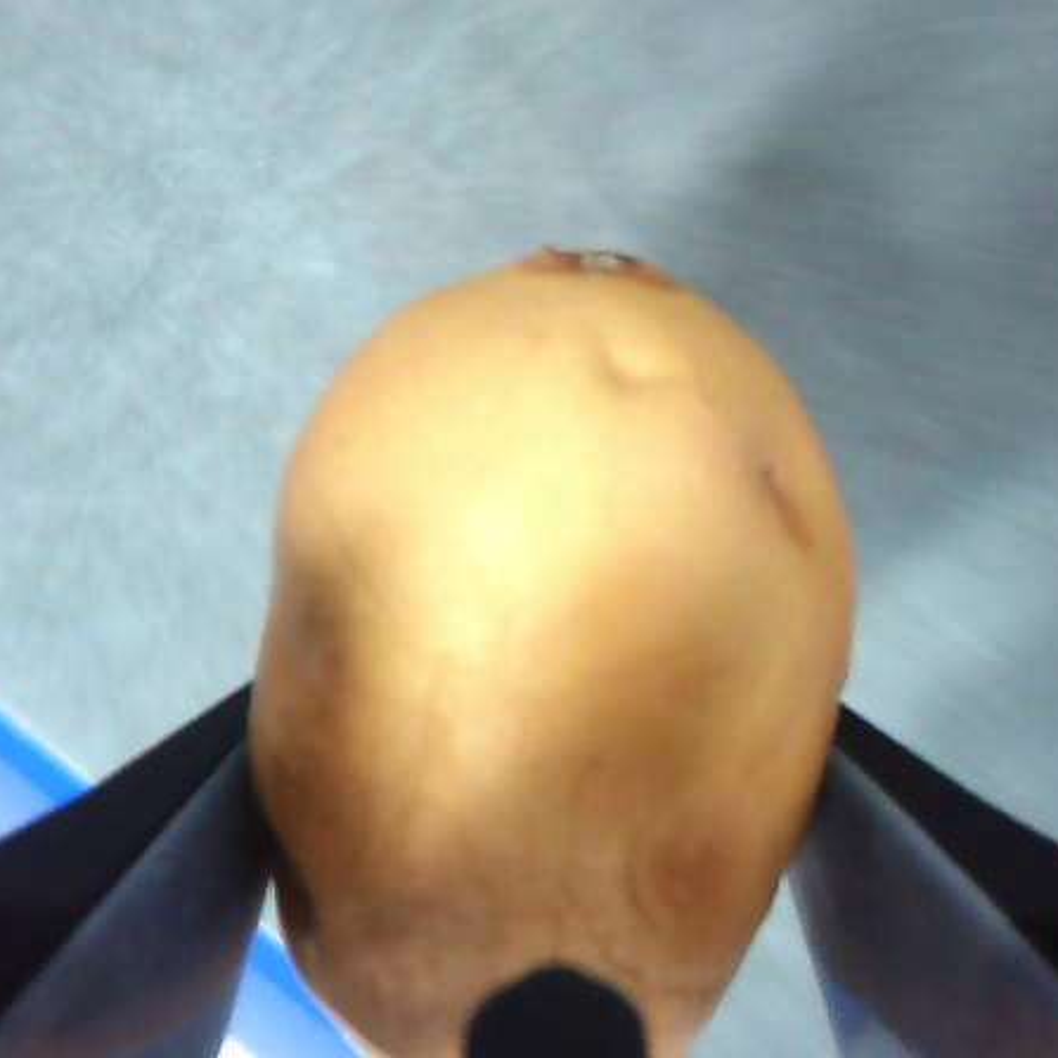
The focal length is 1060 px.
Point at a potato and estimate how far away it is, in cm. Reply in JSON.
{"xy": [557, 644], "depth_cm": 7.9}
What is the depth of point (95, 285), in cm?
19.0
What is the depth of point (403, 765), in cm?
8.2
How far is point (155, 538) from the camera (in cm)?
20.5
